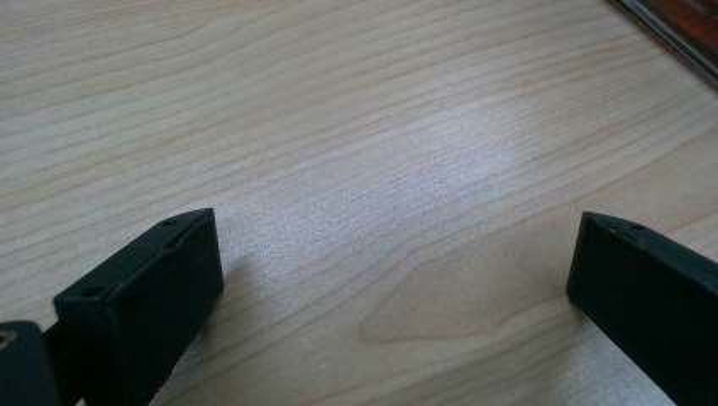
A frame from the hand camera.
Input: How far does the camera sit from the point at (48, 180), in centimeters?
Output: 11.4 centimeters
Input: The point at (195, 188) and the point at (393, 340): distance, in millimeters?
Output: 75 millimeters
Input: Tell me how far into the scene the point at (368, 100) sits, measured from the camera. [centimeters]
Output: 13.4 centimeters
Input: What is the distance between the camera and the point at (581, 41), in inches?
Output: 6.1 inches
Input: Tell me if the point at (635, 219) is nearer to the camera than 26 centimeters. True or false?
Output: true
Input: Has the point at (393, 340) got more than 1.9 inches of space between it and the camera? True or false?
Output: true
